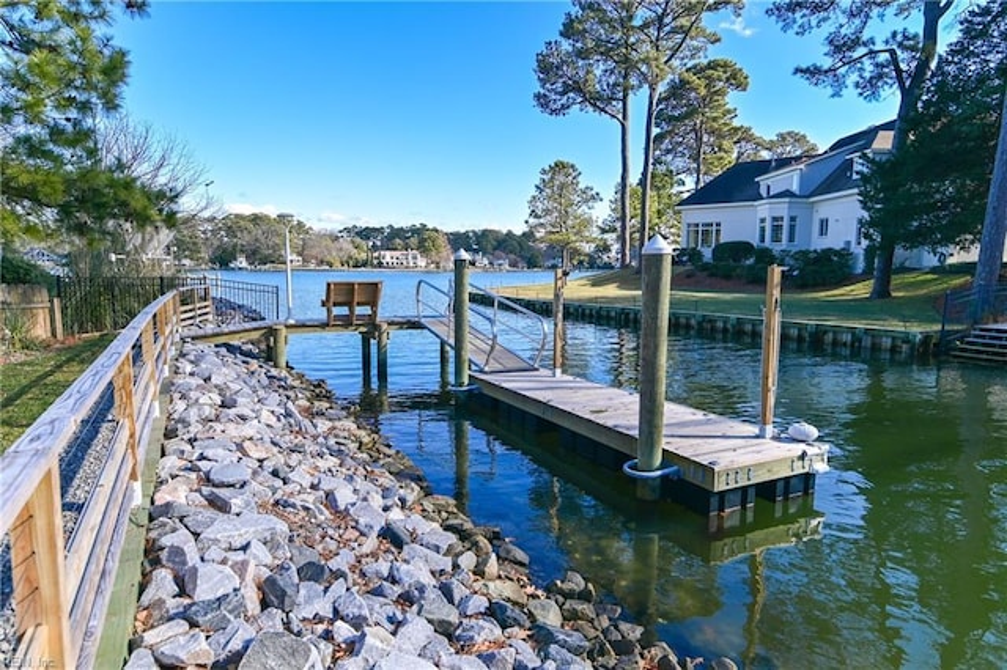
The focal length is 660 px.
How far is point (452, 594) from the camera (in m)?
3.59
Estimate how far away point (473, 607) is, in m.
3.49
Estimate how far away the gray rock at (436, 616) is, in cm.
322.9
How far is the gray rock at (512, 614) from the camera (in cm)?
354.0
